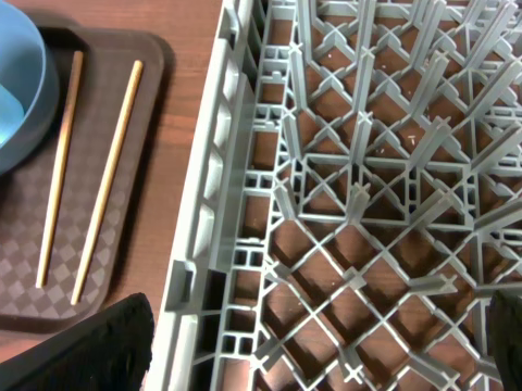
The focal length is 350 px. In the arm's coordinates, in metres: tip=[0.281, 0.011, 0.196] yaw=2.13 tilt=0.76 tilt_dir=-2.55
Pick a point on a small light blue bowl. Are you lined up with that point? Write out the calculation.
Small light blue bowl: at (7, 49)
Going straight down, the gripper lands at: (321, 318)
Error right in the image ≈ -0.318 m
Error up in the image ≈ 0.256 m
Image right, in the arm's axes = (cos(yaw), sin(yaw)) = (cos(2.13), sin(2.13)) = (-0.531, 0.848)
Image up, in the arm's axes = (-sin(yaw), cos(yaw)) = (-0.848, -0.531)
Move = error right × image right + error up × image up = -0.318 × (-0.531, 0.848) + 0.256 × (-0.848, -0.531) = (-0.048, -0.406) m
New position = tip + move = (0.281, 0.011) + (-0.048, -0.406) = (0.233, -0.395) m
Distance to move = √((-0.048)² + (-0.406)²) = 0.409 m
Lined up (within 0.02 m)? 0.409 ≥ 0.02, so no
